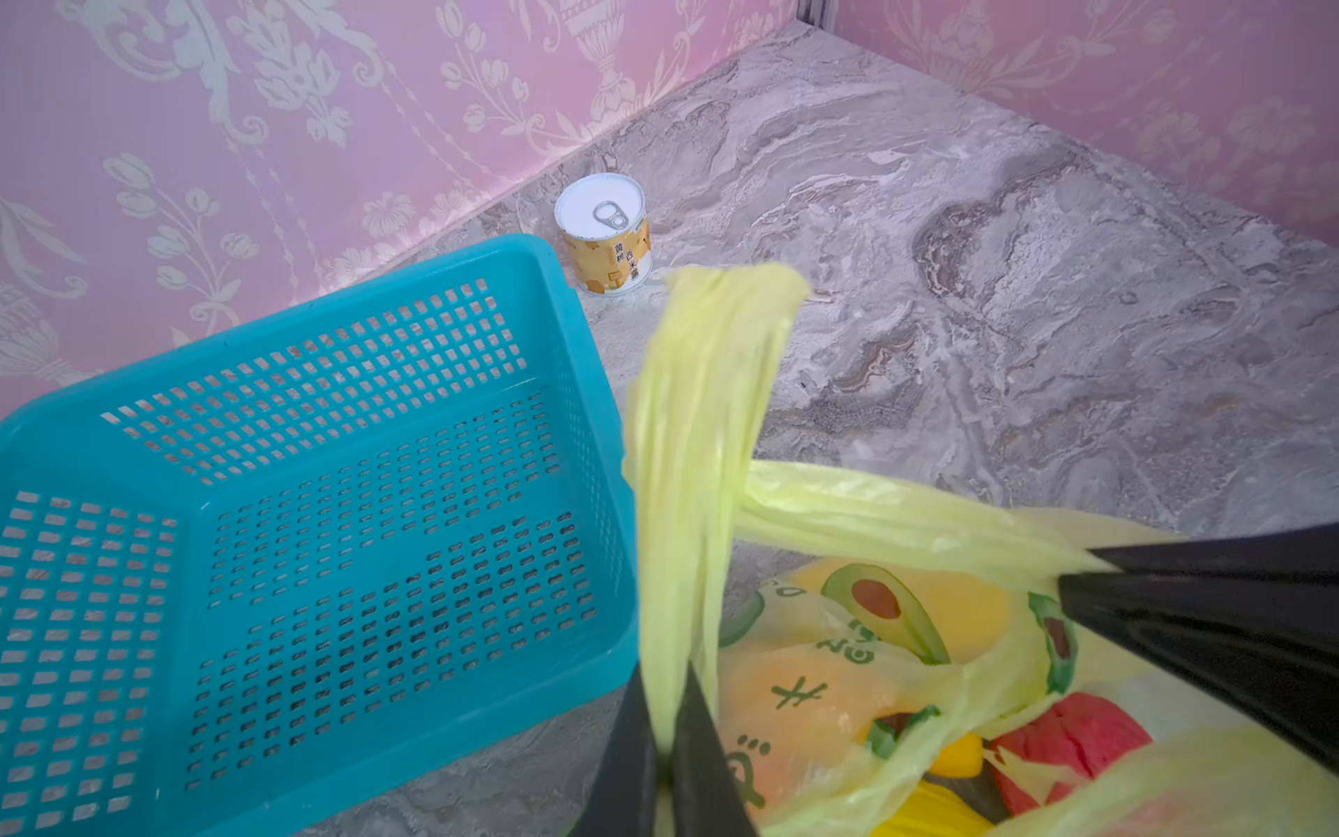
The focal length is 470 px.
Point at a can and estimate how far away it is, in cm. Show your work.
Position in the image: (602, 204)
Edge pixels: (564, 240), (648, 228)
Apparent span = sqrt((648 - 564)**2 + (240 - 228)**2) = 85 px
Actual span ~ 6.8 cm
Distance = focal length * actual span / apparent span = 470 * 6.8 / 85 = 37.6 cm
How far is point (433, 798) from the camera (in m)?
0.261
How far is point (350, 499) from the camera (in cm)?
34.9
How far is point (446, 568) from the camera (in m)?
0.316
